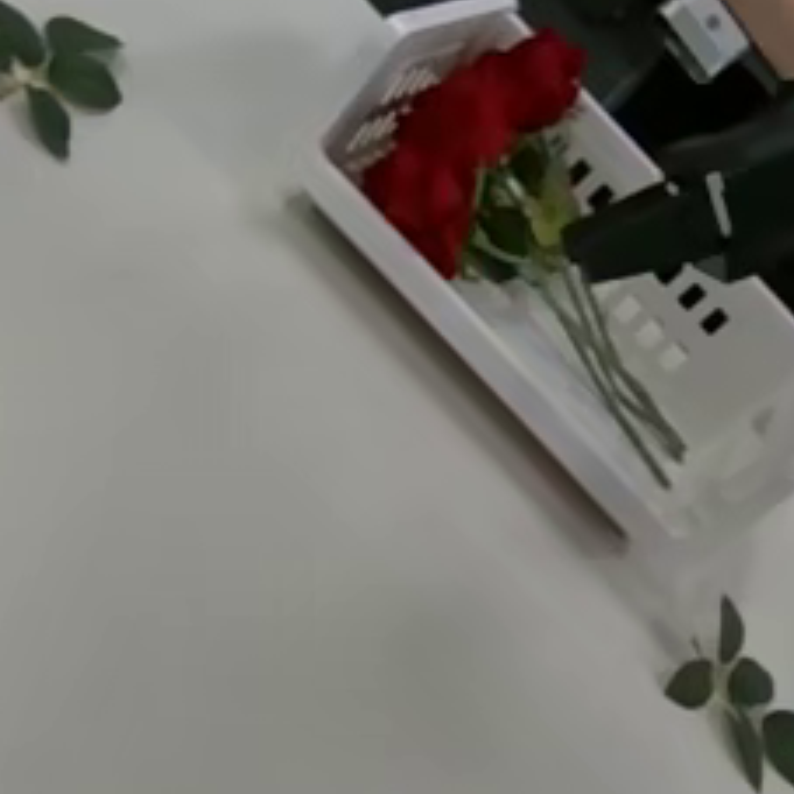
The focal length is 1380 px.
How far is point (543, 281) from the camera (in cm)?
100.4
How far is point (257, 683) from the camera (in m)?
0.573
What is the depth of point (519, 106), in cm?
92.6
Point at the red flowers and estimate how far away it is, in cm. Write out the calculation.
Location: (473, 145)
Endpoints: (414, 95), (505, 159)
Span in pixels = √((505 − 414)² + (159 − 95)²) = 111 px
Real span ≈ 7.4 cm
Distance = focal length × real span ÷ span in pixels = 1380 × 7.4 ÷ 111 = 92.0 cm
